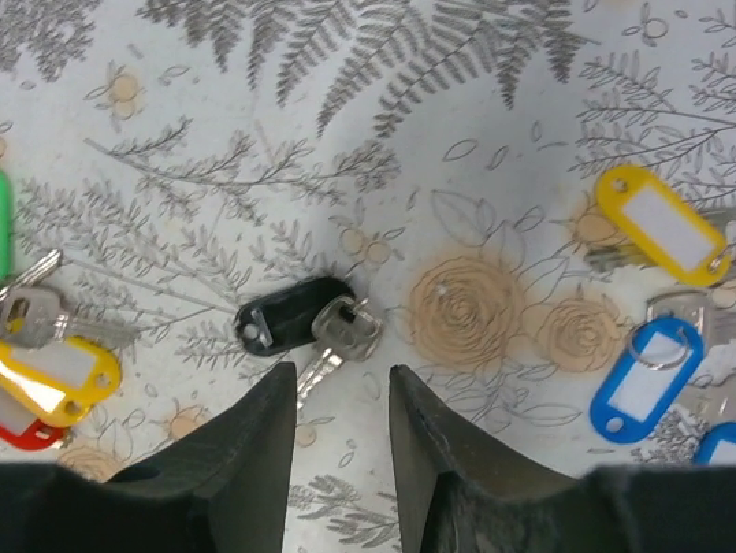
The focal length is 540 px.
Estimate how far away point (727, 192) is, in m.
0.176
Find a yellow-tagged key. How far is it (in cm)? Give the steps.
Pixel: (660, 222)
Opposite edges: (604, 173), (721, 278)
Apparent size = sqrt((721 - 604)^2 + (278 - 173)^2) = 157 px
Physical size ≈ 4.9 cm
Depth = focal length * physical size / apparent size = 540 * 4.9 / 157 = 16.9 cm
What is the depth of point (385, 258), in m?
0.195
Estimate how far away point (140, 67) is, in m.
0.199
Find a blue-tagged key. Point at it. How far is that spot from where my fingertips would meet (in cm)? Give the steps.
Where the fingertips would meet: pixel (341, 377), depth ≈ 14.9 cm
Blue-tagged key: pixel (650, 373), depth ≈ 18.1 cm
Ahead = object depth - fingertip depth = 18.1 - 14.9 = 3.2 cm
Right of the fingertips ≈ 10.5 cm
Down from the fingertips ≈ 0.3 cm
Total distance = sqrt(ahead^2 + right^2 + down^2) = sqrt(3.2^2 + 10.5^2 + 0.3^2) = 11.0 cm
